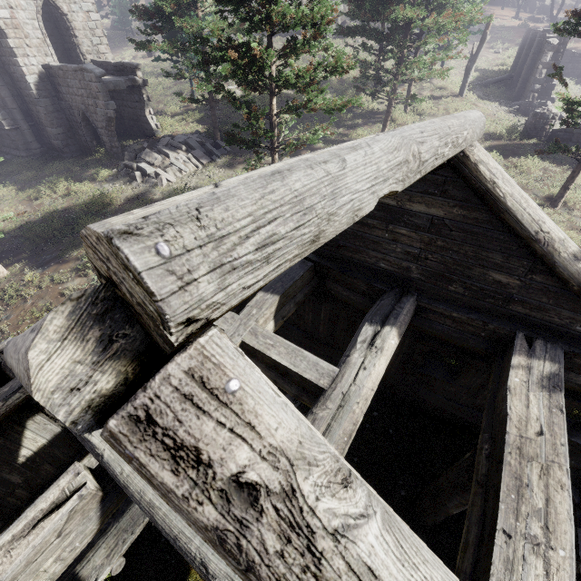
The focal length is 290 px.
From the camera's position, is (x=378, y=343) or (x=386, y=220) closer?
(x=378, y=343)

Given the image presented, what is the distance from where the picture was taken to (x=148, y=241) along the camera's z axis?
779 mm

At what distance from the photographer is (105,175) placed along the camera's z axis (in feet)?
58.2

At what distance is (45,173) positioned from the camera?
19.4 meters

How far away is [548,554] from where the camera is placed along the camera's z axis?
268 centimetres

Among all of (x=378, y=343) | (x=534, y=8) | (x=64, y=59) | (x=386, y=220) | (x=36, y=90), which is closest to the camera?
(x=378, y=343)

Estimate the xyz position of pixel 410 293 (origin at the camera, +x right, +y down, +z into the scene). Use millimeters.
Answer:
(2230, 59, 5387)

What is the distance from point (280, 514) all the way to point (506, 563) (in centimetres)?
333

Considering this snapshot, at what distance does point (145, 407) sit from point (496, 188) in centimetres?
476

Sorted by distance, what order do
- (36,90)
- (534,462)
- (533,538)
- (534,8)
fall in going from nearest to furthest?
(533,538)
(534,462)
(36,90)
(534,8)

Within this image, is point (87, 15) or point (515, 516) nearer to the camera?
point (515, 516)

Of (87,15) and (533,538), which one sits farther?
(87,15)

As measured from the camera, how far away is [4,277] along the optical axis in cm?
1245

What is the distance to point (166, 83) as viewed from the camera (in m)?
30.1

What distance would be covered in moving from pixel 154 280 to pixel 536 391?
4.90 m

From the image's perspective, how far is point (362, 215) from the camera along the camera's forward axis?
1.61 meters

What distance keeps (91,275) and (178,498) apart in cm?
1346

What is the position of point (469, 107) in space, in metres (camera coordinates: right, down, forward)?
(13.47, -13.74, 21.83)

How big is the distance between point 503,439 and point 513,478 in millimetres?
434

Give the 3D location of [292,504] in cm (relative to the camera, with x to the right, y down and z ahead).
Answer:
(1, 57, 77)

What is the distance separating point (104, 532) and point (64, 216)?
1563 cm

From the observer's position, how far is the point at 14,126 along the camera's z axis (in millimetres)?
19781

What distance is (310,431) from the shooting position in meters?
0.95
